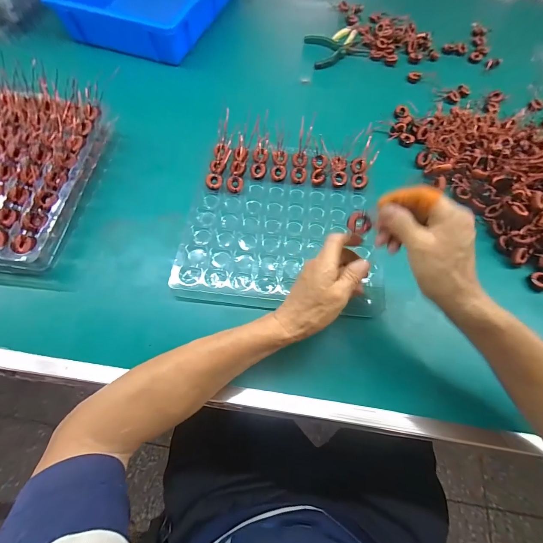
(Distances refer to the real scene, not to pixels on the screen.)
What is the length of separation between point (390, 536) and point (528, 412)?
249mm

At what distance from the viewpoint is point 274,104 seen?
1.853 ft

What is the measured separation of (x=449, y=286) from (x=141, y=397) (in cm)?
30.8

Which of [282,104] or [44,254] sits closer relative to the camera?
[44,254]

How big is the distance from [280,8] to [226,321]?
0.877 m

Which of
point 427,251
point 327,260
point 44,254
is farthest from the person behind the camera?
point 44,254

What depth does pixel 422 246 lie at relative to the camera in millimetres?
265

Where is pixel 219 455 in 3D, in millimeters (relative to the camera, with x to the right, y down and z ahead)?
(-79, 278, 412)

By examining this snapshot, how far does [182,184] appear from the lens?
456mm

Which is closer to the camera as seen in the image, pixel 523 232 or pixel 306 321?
pixel 306 321

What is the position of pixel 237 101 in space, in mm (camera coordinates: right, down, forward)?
(-67, -339, 546)

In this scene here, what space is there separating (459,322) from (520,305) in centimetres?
20.6

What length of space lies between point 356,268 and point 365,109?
451 mm

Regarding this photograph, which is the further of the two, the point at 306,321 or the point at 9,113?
the point at 9,113

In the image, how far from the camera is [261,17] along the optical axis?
72.5cm

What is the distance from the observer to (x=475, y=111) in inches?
22.15

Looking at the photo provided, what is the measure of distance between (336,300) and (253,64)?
603 mm

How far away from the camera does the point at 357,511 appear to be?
1.234ft

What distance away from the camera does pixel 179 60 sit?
593mm

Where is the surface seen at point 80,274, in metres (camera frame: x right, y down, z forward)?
(-0.265, 0.004, 0.380)

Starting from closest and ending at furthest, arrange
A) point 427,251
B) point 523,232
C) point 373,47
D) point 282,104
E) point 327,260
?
1. point 427,251
2. point 327,260
3. point 523,232
4. point 282,104
5. point 373,47

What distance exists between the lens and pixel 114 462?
0.751 ft

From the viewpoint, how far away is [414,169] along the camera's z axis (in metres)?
0.489
